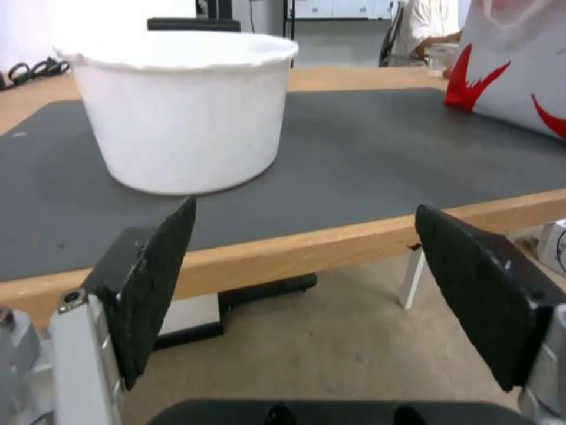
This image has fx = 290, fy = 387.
Can you estimate how far the spot at <451, 162> is from the bowl located at <177, 106> in centimetres? Leave out the unit.

33.2

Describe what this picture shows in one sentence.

A robot gripper with two dark fingers is in front of a table with a dark top and a light wood edge, on which sit a white round container and a pale bag with red markings.

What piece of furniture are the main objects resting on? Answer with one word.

Table

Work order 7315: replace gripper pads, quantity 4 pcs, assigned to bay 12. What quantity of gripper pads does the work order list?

The work order lists 4 pcs of gripper pads.

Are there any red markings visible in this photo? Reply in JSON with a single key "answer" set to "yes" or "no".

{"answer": "yes"}

